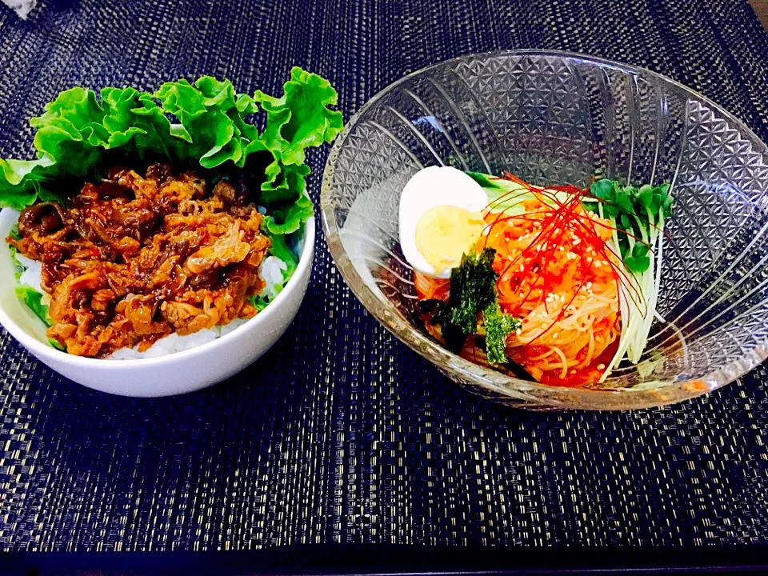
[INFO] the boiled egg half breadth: 3.8 cm.
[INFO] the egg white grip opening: 4.7 cm.
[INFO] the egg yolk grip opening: 3.2 cm.
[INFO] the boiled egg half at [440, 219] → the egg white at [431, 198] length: 1.6 cm.
